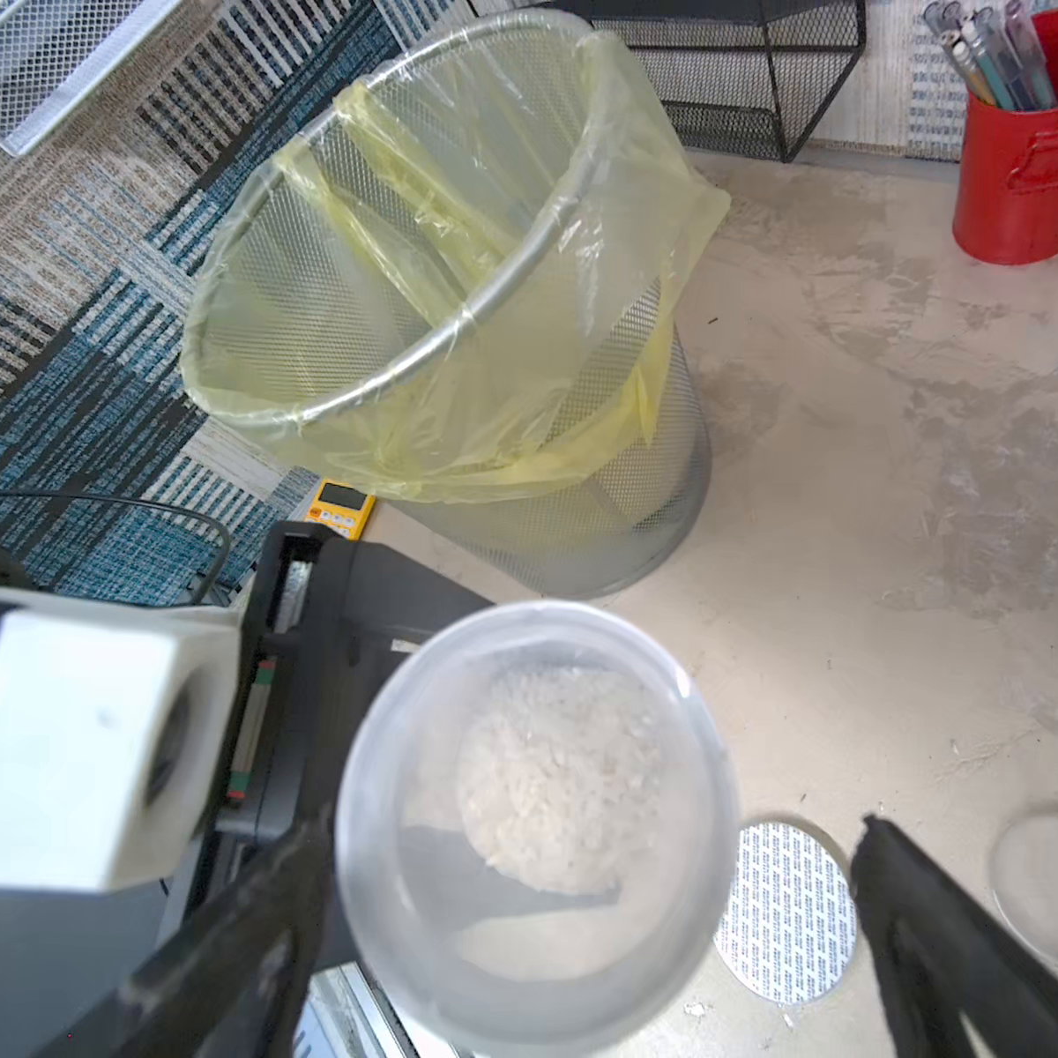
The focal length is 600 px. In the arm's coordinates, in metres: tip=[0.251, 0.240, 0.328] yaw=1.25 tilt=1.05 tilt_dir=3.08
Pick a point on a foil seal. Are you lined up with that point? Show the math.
Foil seal: pixel (787, 917)
Spot straight below the gripper: (811, 892)
Gap right in the image: about -0.014 m
Gap up in the image: about -0.011 m
Image right, in the arm's axes = (cos(yaw), sin(yaw)) = (cos(1.25), sin(1.25)) = (0.315, 0.949)
Image up, in the arm's axes = (-sin(yaw), cos(yaw)) = (-0.949, 0.315)
Move = gap right * image right + gap up * image up = -0.014 * (0.315, 0.949) + (-0.011) * (-0.949, 0.315) = (0.006, -0.017) m
Target = tip + move = (0.251, 0.240) + (0.006, -0.017) = (0.257, 0.223) m
Distance to move = sqrt(0.006^2 + (-0.017)^2) = 0.018 m
Lined up (within 0.02 m)? 0.018 < 0.02, so yes
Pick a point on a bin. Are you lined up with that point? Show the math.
Bin: pixel (471, 323)
Spot straight below the gripper: (811, 892)
Gap right in the image: about -0.068 m
Gap up in the image: about 0.175 m
Image right, in the arm's axes = (cos(yaw), sin(yaw)) = (cos(1.25), sin(1.25)) = (0.315, 0.949)
Image up, in the arm's axes = (-sin(yaw), cos(yaw)) = (-0.949, 0.315)
Move = gap right * image right + gap up * image up = -0.068 * (0.315, 0.949) + 0.175 * (-0.949, 0.315) = (-0.187, -0.009) m
Target = tip + move = (0.251, 0.240) + (-0.187, -0.009) = (0.064, 0.231) m
Distance to move = sqrt((-0.187)^2 + (-0.009)^2) = 0.187 m
Lined up (within 0.02 m)? 0.187 >= 0.02, so no
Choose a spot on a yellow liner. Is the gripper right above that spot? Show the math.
Yellow liner: pixel (580, 183)
Spot straight below the gripper: (811, 892)
Gap right in the image: about -0.020 m
Gap up in the image: about 0.223 m
Image right, in the arm's axes = (cos(yaw), sin(yaw)) = (cos(1.25), sin(1.25)) = (0.315, 0.949)
Image up, in the arm's axes = (-sin(yaw), cos(yaw)) = (-0.949, 0.315)
Move = gap right * image right + gap up * image up = -0.020 * (0.315, 0.949) + 0.223 * (-0.949, 0.315) = (-0.218, 0.051) m
Target = tip + move = (0.251, 0.240) + (-0.218, 0.051) = (0.033, 0.291) m
Distance to move = sqrt((-0.218)^2 + 0.051^2) = 0.224 m
Lined up (within 0.02 m)? 0.224 >= 0.02, so no
